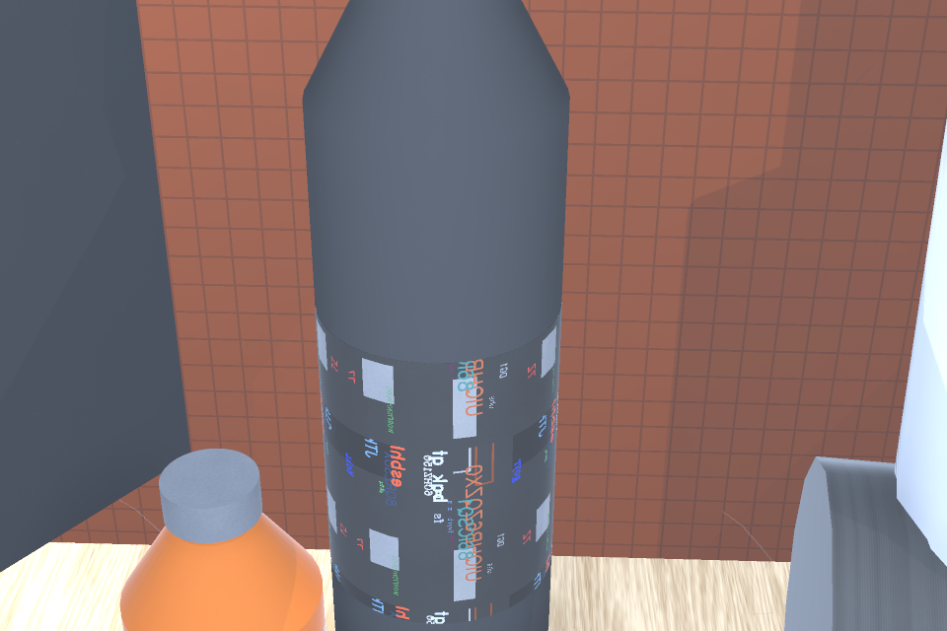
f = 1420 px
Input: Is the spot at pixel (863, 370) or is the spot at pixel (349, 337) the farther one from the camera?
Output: The spot at pixel (863, 370).
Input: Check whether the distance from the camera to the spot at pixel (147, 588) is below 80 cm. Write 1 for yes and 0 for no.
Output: 1
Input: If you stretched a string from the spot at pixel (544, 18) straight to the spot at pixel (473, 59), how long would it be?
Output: 15.9 cm.
